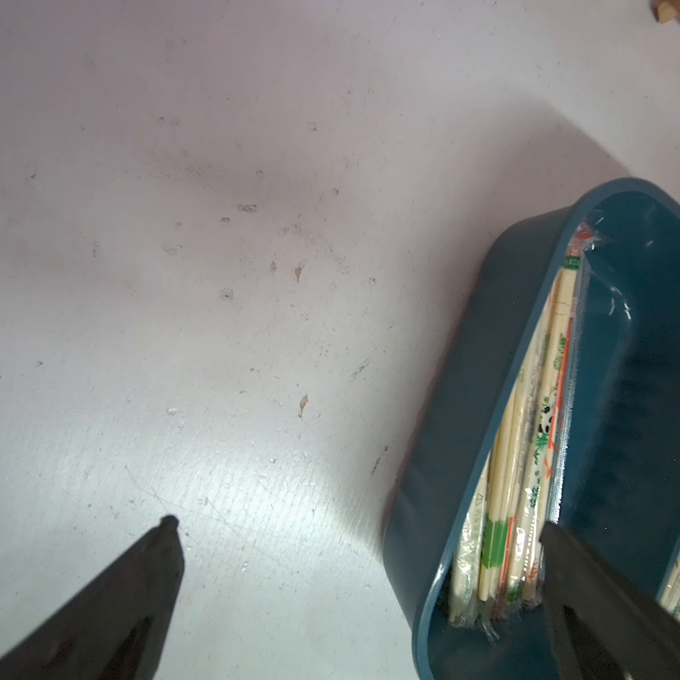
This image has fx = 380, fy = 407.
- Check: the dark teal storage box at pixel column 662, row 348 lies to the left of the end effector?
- nope
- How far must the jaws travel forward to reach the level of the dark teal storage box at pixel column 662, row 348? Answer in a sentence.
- Moving straight along its axis, the tool tip reaches the level of the dark teal storage box at pixel column 662, row 348 after 16.1 centimetres.
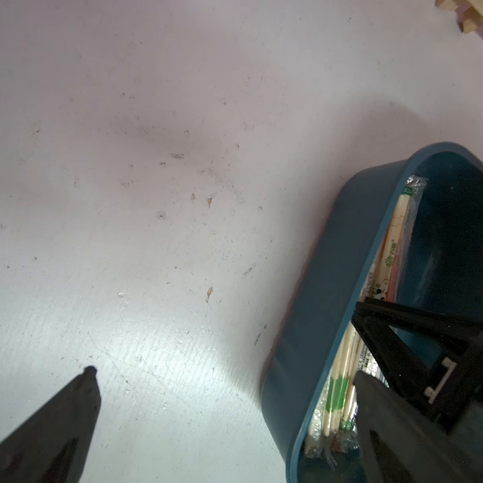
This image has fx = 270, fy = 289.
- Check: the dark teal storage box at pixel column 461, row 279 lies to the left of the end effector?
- nope
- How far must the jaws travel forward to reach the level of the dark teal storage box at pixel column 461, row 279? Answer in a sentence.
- Moving straight along its axis, the tool tip reaches the level of the dark teal storage box at pixel column 461, row 279 after 14.6 centimetres.
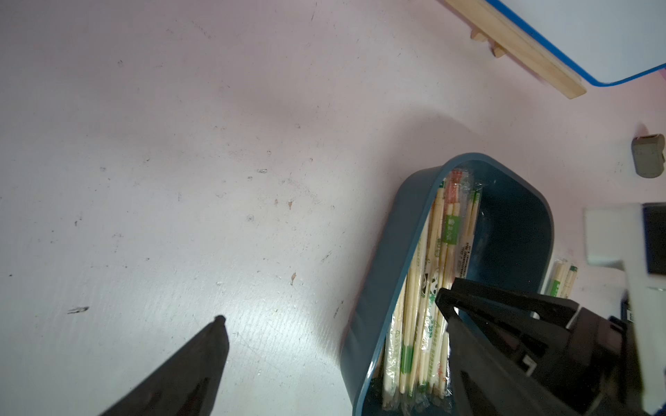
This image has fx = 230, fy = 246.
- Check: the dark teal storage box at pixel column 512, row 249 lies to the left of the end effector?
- nope
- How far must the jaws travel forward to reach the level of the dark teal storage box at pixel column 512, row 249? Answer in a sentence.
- Moving straight along its axis, the tool tip reaches the level of the dark teal storage box at pixel column 512, row 249 after 14.9 centimetres.
